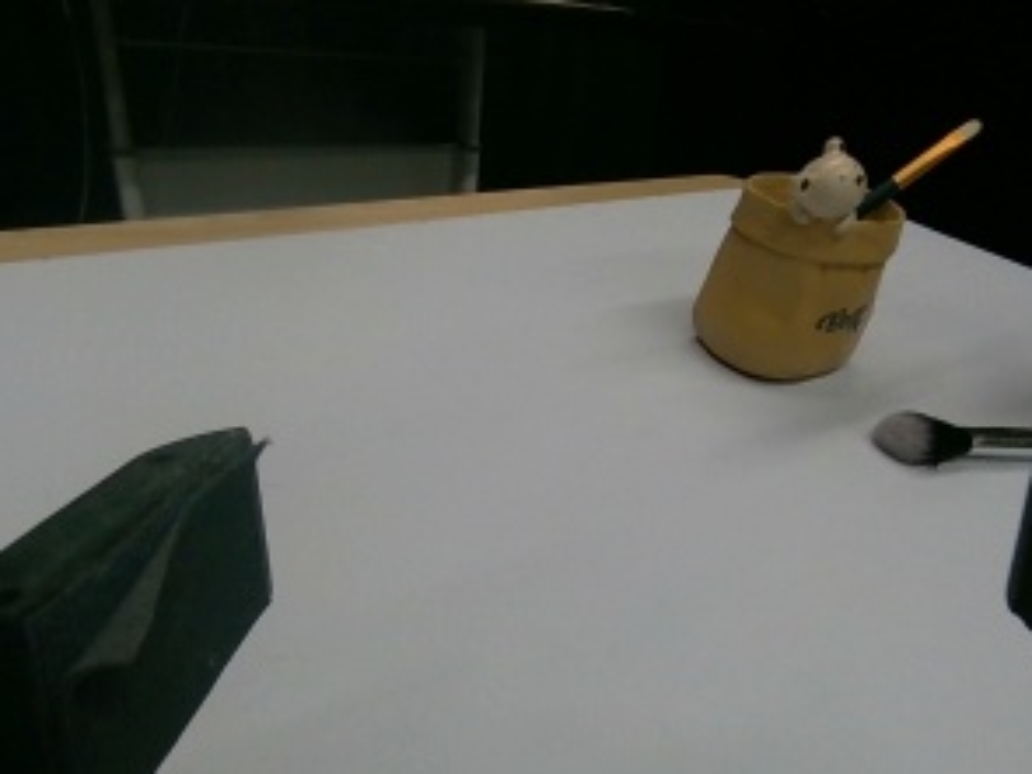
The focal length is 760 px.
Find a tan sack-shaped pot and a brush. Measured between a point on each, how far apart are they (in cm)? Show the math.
Tan sack-shaped pot: pixel (785, 306), depth ≈ 33.5 cm
Brush: pixel (918, 439), depth ≈ 31.4 cm
Offset in the image plane ≈ 7.6 cm
Depth offset = 33.5 - 31.4 = 2.1 cm
Distance = √(offset in the image plane² + depth offset²) = √(7.6² + 2.1²) = 7.9 cm
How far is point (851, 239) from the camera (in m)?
0.32
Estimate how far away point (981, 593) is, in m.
0.25
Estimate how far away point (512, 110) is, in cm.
194.3
